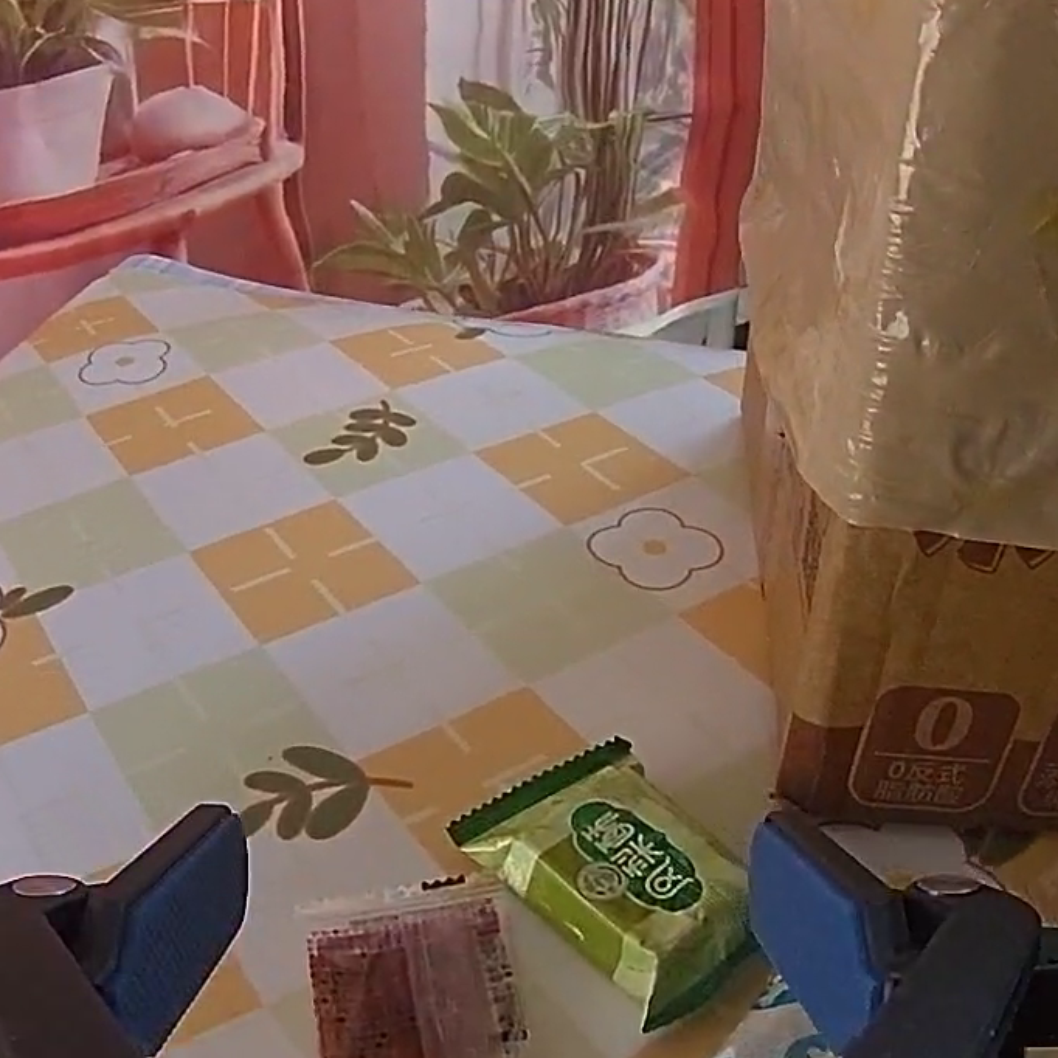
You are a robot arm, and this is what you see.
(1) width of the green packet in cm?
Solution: Approx. 3.9cm.
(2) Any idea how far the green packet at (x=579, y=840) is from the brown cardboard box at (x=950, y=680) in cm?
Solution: Approx. 9.2cm.
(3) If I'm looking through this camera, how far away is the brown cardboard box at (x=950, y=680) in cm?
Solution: Approx. 24.5cm.
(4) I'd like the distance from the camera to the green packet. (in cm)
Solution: Approx. 26.3cm.
